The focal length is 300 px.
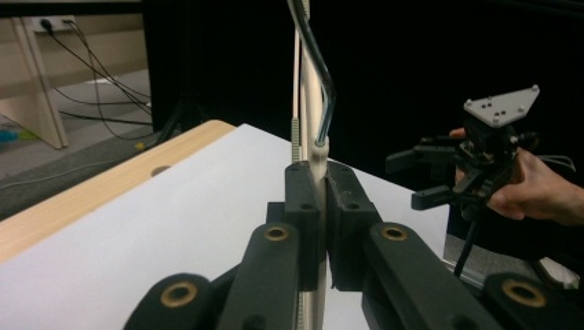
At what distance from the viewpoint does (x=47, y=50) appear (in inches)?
53.09

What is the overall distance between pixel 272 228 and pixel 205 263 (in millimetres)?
374

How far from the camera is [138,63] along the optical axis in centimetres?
175.0

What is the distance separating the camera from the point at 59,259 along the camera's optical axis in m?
0.379

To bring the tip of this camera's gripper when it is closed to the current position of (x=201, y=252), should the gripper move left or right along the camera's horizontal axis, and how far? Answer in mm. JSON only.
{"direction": "left", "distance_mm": 138}

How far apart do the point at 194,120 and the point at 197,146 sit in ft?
3.215

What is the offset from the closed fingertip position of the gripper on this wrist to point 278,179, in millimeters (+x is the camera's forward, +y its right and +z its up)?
(474, -36, -20)

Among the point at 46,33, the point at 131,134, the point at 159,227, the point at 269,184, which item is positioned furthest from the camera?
the point at 131,134

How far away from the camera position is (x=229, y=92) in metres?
1.410

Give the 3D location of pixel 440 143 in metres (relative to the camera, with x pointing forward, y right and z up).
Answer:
(0.389, 0.193, 0.028)

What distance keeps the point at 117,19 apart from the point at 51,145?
0.758 m

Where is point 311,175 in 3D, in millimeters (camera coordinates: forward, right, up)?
(105, 7, -4)

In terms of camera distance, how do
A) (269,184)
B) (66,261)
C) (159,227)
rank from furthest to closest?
1. (269,184)
2. (159,227)
3. (66,261)

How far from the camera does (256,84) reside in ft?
4.254

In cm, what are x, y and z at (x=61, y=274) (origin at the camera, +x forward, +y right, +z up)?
(36.3, -28.3, -13.4)

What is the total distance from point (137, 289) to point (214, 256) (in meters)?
0.101

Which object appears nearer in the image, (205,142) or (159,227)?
(159,227)

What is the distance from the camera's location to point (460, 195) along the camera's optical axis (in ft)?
1.056

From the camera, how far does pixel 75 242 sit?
402mm

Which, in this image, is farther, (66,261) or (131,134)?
(131,134)

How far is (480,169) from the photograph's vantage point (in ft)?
1.099

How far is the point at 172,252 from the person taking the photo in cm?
41.5

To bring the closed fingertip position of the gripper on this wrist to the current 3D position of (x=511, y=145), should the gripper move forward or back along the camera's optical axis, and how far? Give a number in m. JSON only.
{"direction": "forward", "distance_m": 0.216}

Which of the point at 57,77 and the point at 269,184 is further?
the point at 57,77

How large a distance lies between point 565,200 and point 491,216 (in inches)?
32.12

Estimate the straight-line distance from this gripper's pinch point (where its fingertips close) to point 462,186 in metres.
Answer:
0.277

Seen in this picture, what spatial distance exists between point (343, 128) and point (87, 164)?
131.0cm
